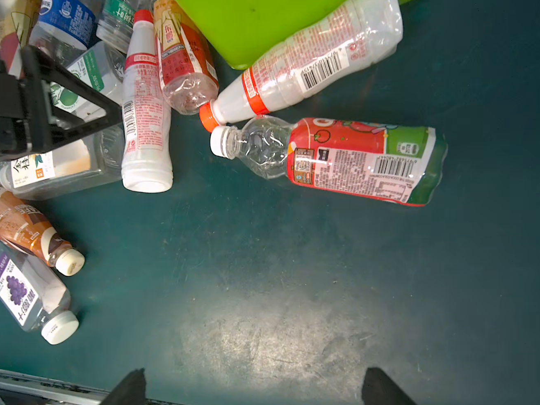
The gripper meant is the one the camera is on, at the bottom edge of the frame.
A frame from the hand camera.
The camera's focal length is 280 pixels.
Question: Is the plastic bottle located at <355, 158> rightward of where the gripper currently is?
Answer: yes

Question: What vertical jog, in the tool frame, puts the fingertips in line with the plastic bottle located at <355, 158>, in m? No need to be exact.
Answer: 0.03 m up.

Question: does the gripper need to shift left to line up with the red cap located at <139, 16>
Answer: yes

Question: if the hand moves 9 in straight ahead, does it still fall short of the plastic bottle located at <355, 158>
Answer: no

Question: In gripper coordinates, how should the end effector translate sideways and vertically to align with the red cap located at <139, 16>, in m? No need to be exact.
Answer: 0.13 m left, 0.15 m up.

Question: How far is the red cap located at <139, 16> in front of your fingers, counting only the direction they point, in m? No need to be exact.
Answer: 0.35 m.

